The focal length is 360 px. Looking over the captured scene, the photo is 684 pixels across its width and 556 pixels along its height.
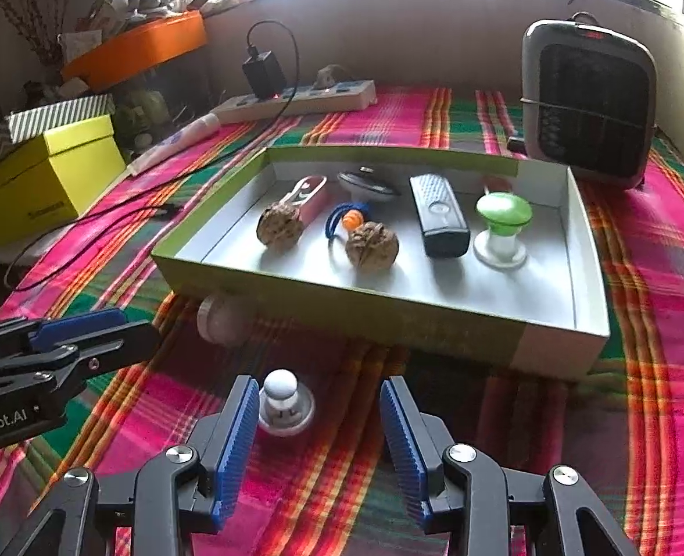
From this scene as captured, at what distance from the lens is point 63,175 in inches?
13.55

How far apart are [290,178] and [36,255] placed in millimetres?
342

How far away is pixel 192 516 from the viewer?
0.192ft

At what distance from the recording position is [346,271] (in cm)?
20.8

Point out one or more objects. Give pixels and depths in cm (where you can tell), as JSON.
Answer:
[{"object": "green-capped clear stopper", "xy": [502, 223]}, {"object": "pink-and-white case", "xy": [306, 192], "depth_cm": 25.8}, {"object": "black ribbed remote-like block", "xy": [439, 215], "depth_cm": 19.8}, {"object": "shallow green-walled cardboard tray", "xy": [584, 233], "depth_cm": 15.9}, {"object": "blue-and-orange looped clip", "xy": [347, 218], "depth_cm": 21.4}, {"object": "small white knobbed stopper", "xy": [285, 404], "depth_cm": 13.1}]

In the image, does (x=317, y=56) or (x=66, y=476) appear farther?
(x=317, y=56)

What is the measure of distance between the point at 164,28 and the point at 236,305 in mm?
541

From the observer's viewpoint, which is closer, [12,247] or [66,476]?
[66,476]

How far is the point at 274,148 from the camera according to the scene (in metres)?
0.286

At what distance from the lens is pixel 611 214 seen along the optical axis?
21.3 centimetres

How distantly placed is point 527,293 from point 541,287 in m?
0.011

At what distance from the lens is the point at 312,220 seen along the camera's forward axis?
0.828ft

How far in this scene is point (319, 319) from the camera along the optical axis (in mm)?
172

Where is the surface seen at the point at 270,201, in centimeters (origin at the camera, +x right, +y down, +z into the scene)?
(-5.7, -6.2, 28.2)

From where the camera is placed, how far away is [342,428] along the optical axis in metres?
0.141

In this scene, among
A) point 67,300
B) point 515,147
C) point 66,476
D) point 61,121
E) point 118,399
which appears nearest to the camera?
point 66,476

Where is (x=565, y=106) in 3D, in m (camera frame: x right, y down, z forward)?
(0.174, -0.133, 0.213)

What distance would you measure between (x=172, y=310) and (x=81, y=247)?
0.201 meters
